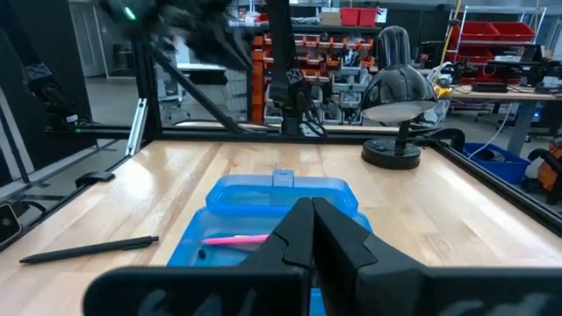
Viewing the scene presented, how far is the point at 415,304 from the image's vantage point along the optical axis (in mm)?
36

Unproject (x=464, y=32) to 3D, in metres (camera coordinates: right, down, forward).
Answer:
(2.145, -1.493, 3.330)

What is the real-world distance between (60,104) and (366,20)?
6.438 ft

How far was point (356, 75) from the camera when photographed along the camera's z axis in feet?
6.946

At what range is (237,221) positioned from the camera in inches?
15.02

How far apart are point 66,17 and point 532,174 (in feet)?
13.095

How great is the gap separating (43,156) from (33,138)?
0.567ft

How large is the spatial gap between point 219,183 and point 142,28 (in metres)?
0.256

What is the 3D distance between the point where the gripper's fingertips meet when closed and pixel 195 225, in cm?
27.8

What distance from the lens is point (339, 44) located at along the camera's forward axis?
2.061 m

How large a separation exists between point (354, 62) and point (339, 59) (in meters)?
0.113

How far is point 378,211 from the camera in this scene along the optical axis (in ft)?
1.454

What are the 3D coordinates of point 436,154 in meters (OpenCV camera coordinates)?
(0.377, -0.011, 0.692)

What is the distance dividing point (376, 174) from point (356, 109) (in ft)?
5.655

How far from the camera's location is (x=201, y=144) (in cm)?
71.7

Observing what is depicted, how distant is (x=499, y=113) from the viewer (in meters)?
3.480

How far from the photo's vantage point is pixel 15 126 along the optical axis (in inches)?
79.37

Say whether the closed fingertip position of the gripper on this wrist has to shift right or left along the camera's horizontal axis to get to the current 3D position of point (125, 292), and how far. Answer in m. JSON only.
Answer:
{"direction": "left", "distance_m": 0.030}

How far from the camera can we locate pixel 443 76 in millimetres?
2525

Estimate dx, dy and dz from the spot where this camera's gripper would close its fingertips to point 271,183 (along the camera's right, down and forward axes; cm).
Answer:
(-2.9, 2.4, 39.6)

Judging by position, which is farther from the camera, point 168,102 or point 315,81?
point 168,102

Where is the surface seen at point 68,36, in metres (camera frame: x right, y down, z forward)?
(-1.745, -1.000, 2.294)

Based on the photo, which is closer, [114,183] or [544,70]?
[114,183]

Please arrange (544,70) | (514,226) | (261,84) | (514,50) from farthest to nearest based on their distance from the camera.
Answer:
1. (514,50)
2. (544,70)
3. (261,84)
4. (514,226)

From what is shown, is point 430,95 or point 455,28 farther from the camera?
point 455,28

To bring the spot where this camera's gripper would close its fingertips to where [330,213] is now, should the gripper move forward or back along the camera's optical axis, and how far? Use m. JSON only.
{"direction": "back", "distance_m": 0.022}

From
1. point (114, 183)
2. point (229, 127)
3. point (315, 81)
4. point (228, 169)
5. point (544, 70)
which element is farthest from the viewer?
point (544, 70)
